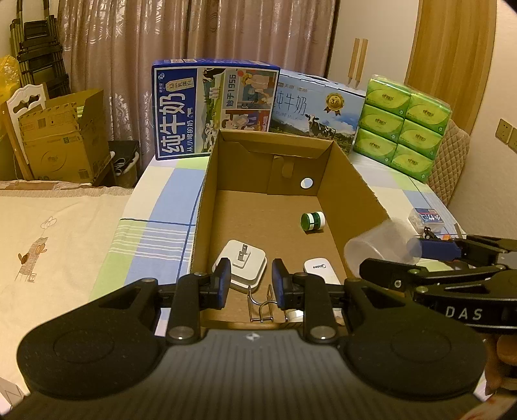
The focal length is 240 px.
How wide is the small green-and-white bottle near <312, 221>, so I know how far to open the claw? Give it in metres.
About 0.043 m

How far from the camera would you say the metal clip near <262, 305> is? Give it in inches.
About 11.2 in

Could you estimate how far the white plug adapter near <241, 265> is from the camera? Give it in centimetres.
About 29.9 cm

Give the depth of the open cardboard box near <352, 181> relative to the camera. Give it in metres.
About 0.344 m

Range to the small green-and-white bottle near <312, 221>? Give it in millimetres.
About 391 mm

